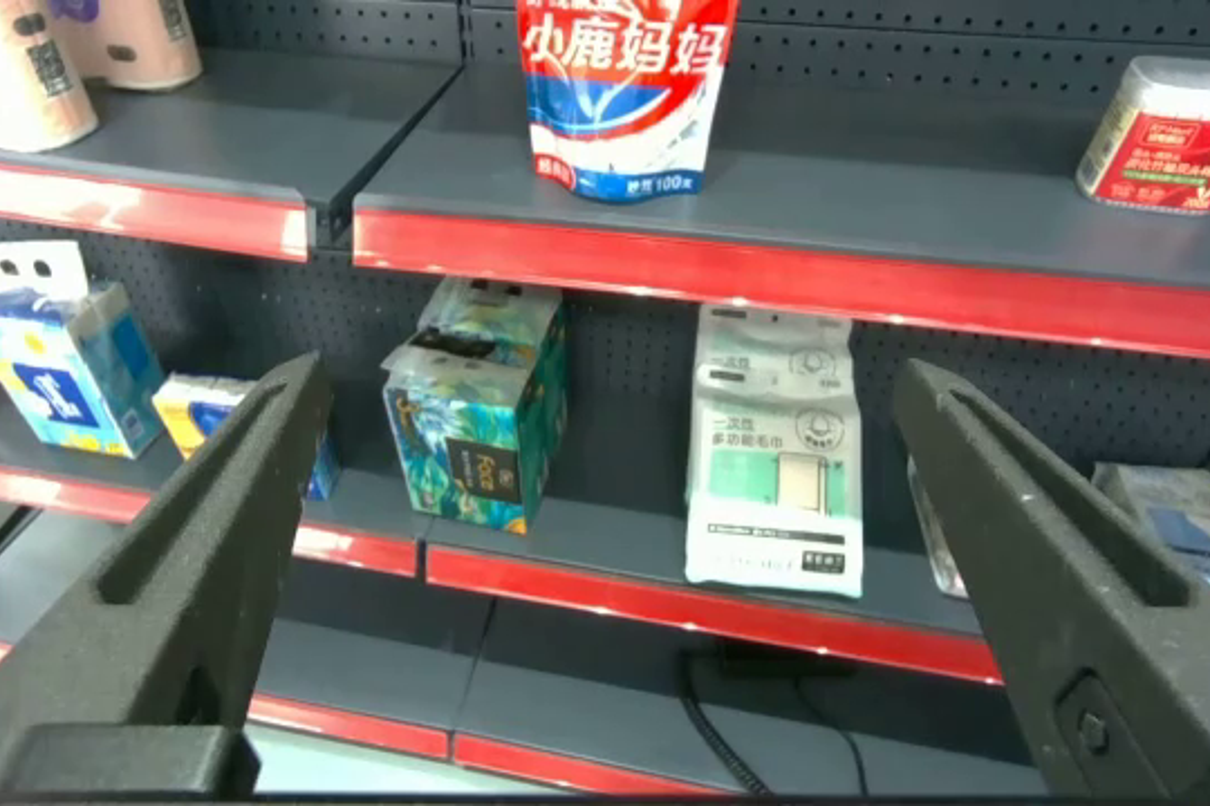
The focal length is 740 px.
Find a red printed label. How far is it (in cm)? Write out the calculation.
Location: (1177, 164)
Endpoints: (1175, 210), (1185, 118)
Apparent span = √((1185 - 1175)² + (210 - 118)²) = 93 px
Actual span ≈ 5.9 cm
Depth = focal length · actual span / apparent span = 740 · 5.9 / 93 = 46.9 cm
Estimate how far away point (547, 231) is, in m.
0.496
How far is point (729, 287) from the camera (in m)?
0.483
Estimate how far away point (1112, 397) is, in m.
0.842
